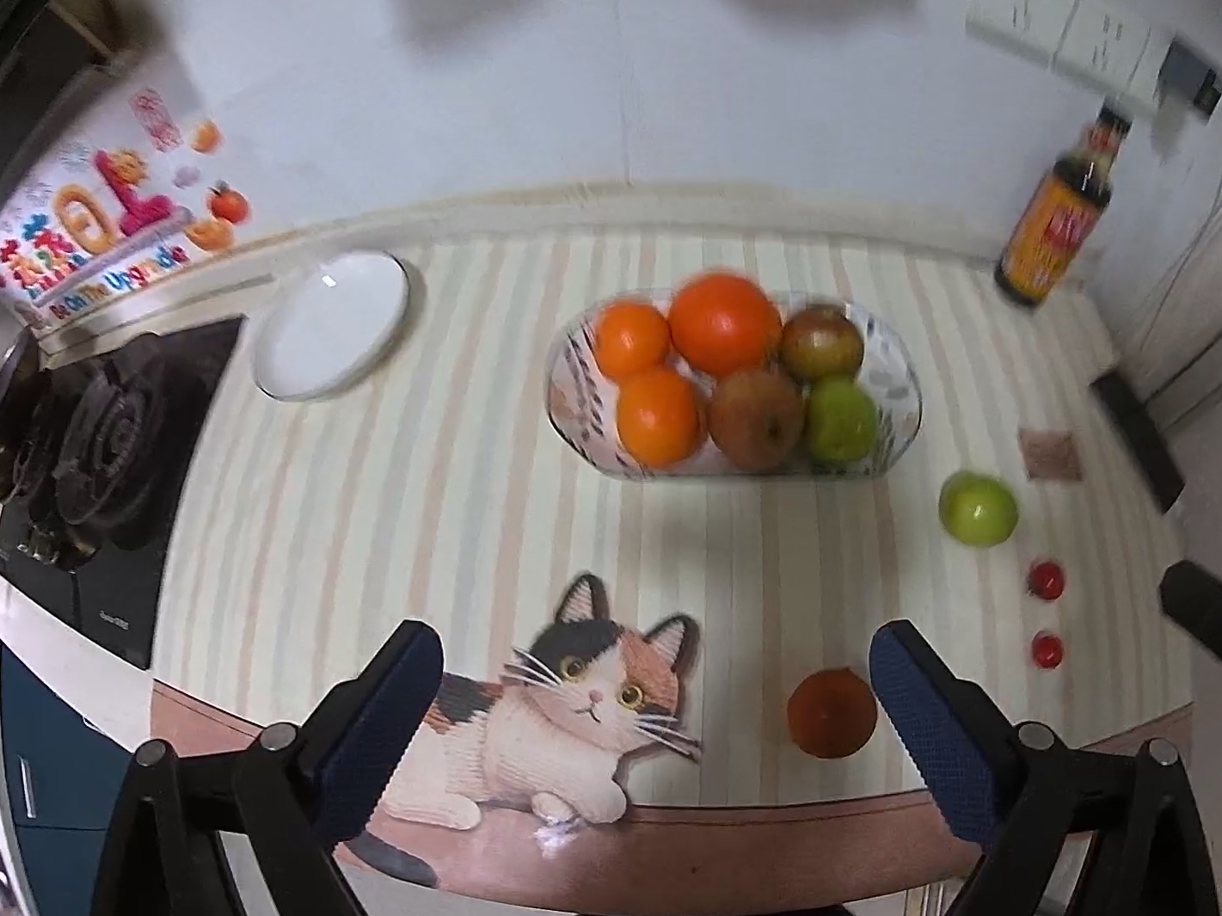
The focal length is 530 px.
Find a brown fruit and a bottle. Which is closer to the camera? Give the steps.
Brown fruit: at (757, 415), depth ≈ 30.6 cm
Bottle: at (1028, 267), depth ≈ 39.4 cm
Depths: 30.6 < 39.4
Closer to the camera: brown fruit
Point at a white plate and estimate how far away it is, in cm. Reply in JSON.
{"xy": [331, 326], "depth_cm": 42.7}
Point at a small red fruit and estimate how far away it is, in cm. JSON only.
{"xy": [1047, 648], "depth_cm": 29.0}
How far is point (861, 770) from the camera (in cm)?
28.2
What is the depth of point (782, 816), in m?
0.272
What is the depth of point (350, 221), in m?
0.443
